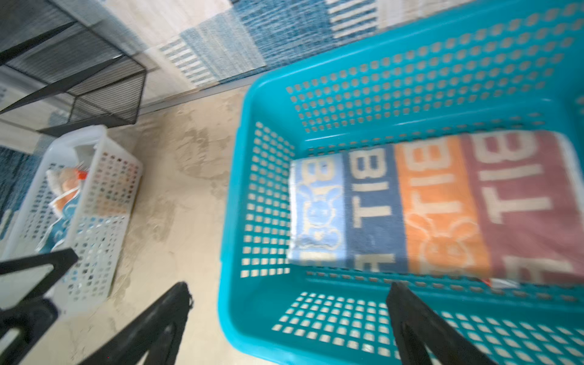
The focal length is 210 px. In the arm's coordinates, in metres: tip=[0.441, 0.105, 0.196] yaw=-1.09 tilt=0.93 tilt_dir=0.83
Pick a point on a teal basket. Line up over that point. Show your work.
Teal basket: pixel (481, 67)
Spot straight below the gripper: (348, 279)
Error right in the picture ≈ 0.160 m
Error up in the picture ≈ 0.185 m
Picture right, in the arm's axes = (cos(yaw), sin(yaw)) = (cos(-1.09), sin(-1.09)) = (0.462, -0.887)
Picture up, in the arm's axes = (-sin(yaw), cos(yaw)) = (0.887, 0.462)
Move = error right × picture right + error up × picture up = 0.160 × (0.462, -0.887) + 0.185 × (0.887, 0.462) = (0.238, -0.056) m
New position = tip + move = (0.441, 0.105) + (0.238, -0.056) = (0.679, 0.049) m
Distance to move = √(0.238² + (-0.056)²) = 0.244 m
Lined up before the move (within 0.02 m)? 0.244 ≥ 0.02, so no
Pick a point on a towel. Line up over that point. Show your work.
Towel: pixel (463, 204)
Spot straight below the gripper: (348, 279)
Error right in the picture ≈ 0.119 m
Error up in the picture ≈ 0.063 m
Picture right, in the arm's axes = (cos(yaw), sin(yaw)) = (cos(-1.09), sin(-1.09)) = (0.462, -0.887)
Picture up, in the arm's axes = (-sin(yaw), cos(yaw)) = (0.887, 0.462)
Move = error right × picture right + error up × picture up = 0.119 × (0.462, -0.887) + 0.063 × (0.887, 0.462) = (0.111, -0.076) m
New position = tip + move = (0.441, 0.105) + (0.111, -0.076) = (0.552, 0.029) m
Distance to move = √(0.111² + (-0.076)²) = 0.135 m
Lined up before the move (within 0.02 m)? 0.135 ≥ 0.02, so no
